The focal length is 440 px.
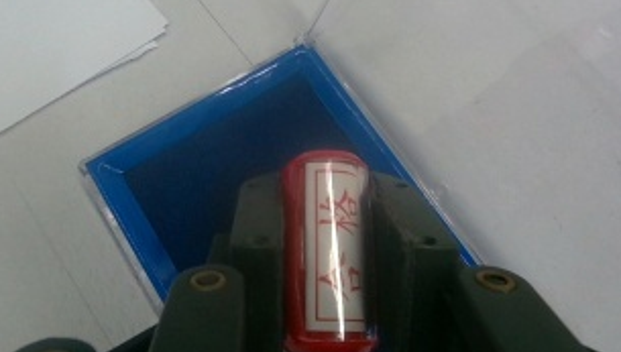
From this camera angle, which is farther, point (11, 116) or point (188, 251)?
point (11, 116)

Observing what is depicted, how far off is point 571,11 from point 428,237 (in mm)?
162

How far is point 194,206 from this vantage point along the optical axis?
130mm

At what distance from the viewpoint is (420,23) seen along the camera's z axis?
179mm

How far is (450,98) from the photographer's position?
169 mm

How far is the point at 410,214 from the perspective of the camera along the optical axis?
8.5 cm

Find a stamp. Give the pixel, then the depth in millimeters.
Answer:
[328,249], 87 millimeters

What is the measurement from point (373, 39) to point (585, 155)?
0.09m

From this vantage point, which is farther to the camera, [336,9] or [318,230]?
[336,9]

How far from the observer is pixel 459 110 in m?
0.17

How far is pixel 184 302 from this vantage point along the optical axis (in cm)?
6.4

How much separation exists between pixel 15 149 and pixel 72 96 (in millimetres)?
26

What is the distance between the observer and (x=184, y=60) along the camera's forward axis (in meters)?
0.16

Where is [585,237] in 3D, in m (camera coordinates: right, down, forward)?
(0.095, 0.021, 0.158)

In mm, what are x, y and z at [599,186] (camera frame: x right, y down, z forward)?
(104, 4, 165)

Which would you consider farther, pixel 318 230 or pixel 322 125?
pixel 322 125

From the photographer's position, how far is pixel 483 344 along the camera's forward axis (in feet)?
0.20

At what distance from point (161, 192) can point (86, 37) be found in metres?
0.07
